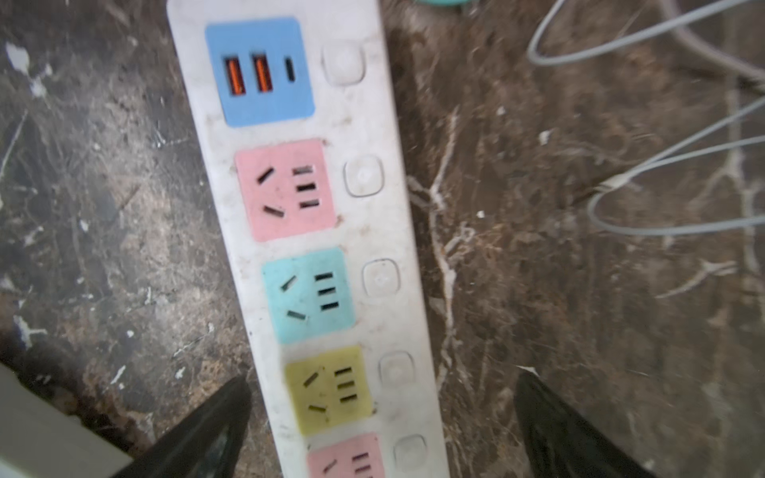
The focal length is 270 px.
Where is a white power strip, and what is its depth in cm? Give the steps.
Location: (285, 63)
Edges: (227, 250), (411, 223)
Size in the image = √((411 - 227)² + (250 - 223)²) = 186 px
Real size ≈ 7.6 cm
Depth = focal length × real size / size in the image = 270 × 7.6 / 186 = 11.0 cm
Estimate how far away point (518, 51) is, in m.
0.15
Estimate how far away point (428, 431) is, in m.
0.13
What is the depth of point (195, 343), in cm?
13.6
